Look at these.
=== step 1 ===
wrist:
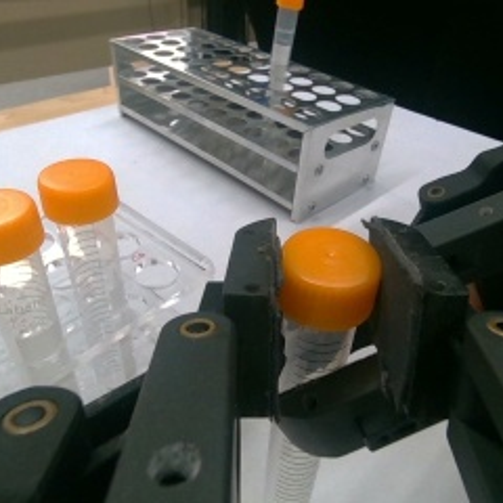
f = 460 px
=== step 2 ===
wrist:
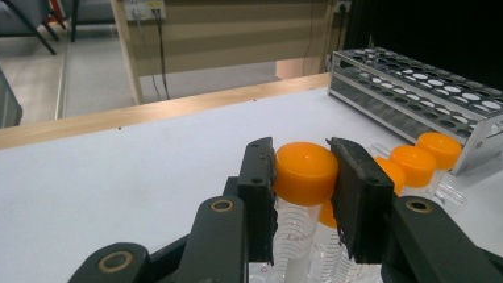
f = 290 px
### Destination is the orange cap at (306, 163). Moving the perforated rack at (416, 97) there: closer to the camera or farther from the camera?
closer

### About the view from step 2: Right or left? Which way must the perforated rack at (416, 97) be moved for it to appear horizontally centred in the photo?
left

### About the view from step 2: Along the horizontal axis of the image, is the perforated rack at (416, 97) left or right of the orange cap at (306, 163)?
right

